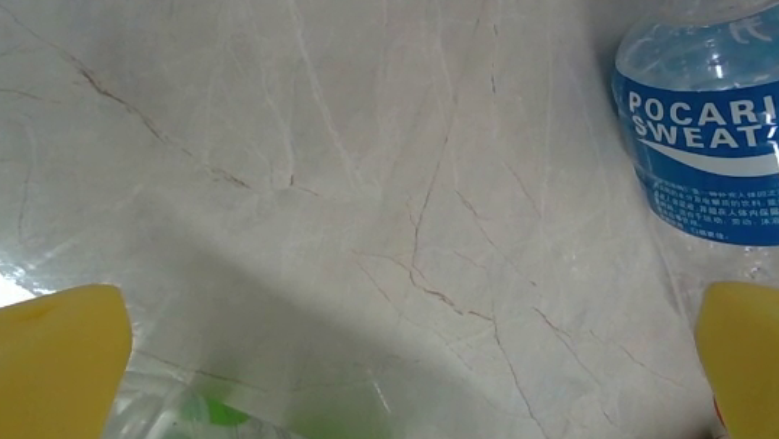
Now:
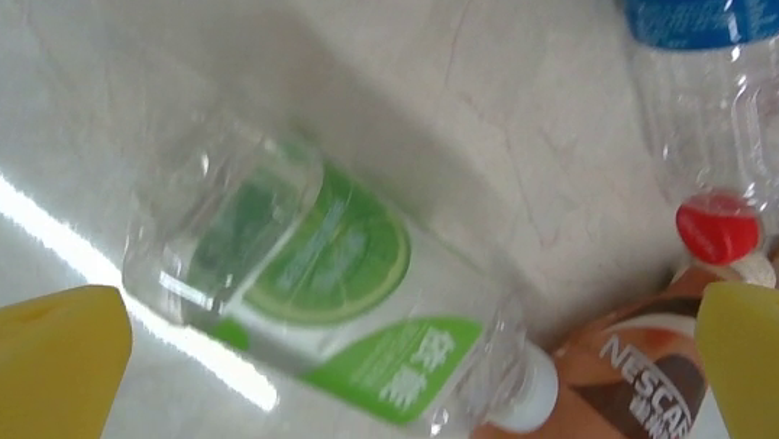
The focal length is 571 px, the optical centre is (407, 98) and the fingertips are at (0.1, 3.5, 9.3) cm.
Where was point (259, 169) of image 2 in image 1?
out of view
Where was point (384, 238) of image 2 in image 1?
out of view
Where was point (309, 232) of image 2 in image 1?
out of view
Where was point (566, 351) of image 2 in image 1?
out of view
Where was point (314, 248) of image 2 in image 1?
out of view
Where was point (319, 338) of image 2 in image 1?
out of view
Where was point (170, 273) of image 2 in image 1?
out of view
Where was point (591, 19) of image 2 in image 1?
[595, 166]
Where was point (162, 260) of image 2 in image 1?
out of view
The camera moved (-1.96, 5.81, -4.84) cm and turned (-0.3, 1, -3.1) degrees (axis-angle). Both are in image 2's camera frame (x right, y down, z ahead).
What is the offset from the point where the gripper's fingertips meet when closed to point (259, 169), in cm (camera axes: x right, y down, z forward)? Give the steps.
Same point in image 1: out of view, so can't triangulate
Estimated depth ≈ 15.5 cm
Right of the camera = (x − centre x) × depth / focal length = (259 − 407) × 15.5 / 571 = -4.0 cm
Down from the camera = (y − centre y) × depth / focal length = (169 − 98) × 15.5 / 571 = 1.9 cm
From the fingertips = (right, down, depth) − fingertips = (-4.0, 1.9, 15.5) − (0.1, 3.5, 9.3) = (-4.1, -1.6, 6.2) cm
Would closing now pinch that exact spot? no
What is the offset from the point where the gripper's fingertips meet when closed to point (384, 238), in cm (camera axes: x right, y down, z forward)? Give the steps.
Same point in image 1: out of view, so can't triangulate
Estimated depth ≈ 15.7 cm
Right of the camera = (x − centre x) × depth / focal length = (384 − 407) × 15.7 / 571 = -0.6 cm
Down from the camera = (y − centre y) × depth / focal length = (238 − 98) × 15.7 / 571 = 3.8 cm
From the fingertips = (right, down, depth) − fingertips = (-0.6, 3.8, 15.7) − (0.1, 3.5, 9.3) = (-0.7, 0.3, 6.4) cm
Would closing now pinch that exact spot? no
